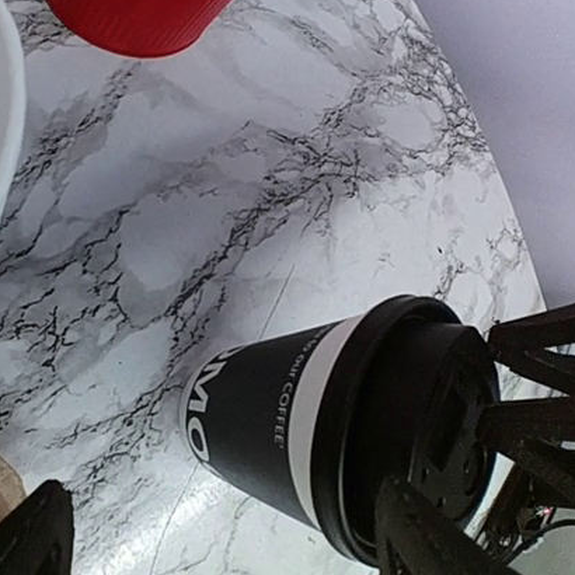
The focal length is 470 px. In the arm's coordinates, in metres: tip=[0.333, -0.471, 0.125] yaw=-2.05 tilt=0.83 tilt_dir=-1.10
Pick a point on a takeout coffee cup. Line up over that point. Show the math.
Takeout coffee cup: at (305, 417)
Going straight down, the gripper lands at: (81, 435)
Error right in the image ≈ 0.035 m
Error up in the image ≈ 0.016 m
Image right, in the arm's axes = (cos(yaw), sin(yaw)) = (cos(-2.05), sin(-2.05)) = (-0.461, -0.887)
Image up, in the arm's axes = (-sin(yaw), cos(yaw)) = (0.887, -0.461)
Move = error right × image right + error up × image up = 0.035 × (-0.461, -0.887) + 0.016 × (0.887, -0.461) = (-0.002, -0.038) m
Target = tip + move = (0.333, -0.471) + (-0.002, -0.038) = (0.331, -0.509) m
Length of the move = √((-0.002)² + (-0.038)²) = 0.038 m
Lined up before moving (within 0.02 m)? 0.038 ≥ 0.02, so no
